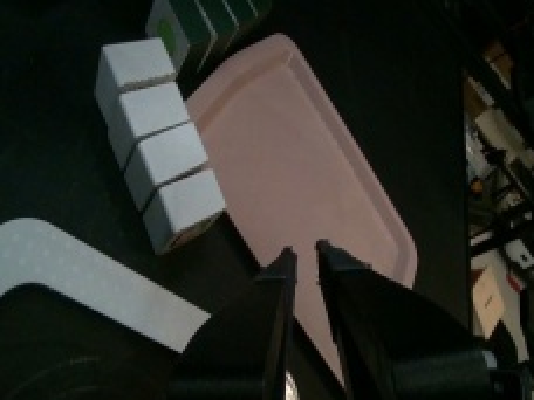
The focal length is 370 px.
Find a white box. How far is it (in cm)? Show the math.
Location: (181, 211)
Endpoints: (145, 226), (221, 196)
Size in the image = √((221 - 145)² + (226 - 196)²) = 82 px
True size ≈ 4.6 cm
Distance from the camera = focal length · true size / size in the image = 370 · 4.6 / 82 = 20.8 cm
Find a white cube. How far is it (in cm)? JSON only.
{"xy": [146, 61], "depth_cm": 20.5}
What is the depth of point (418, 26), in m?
0.495
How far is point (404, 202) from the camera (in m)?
0.375
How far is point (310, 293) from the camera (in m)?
0.276
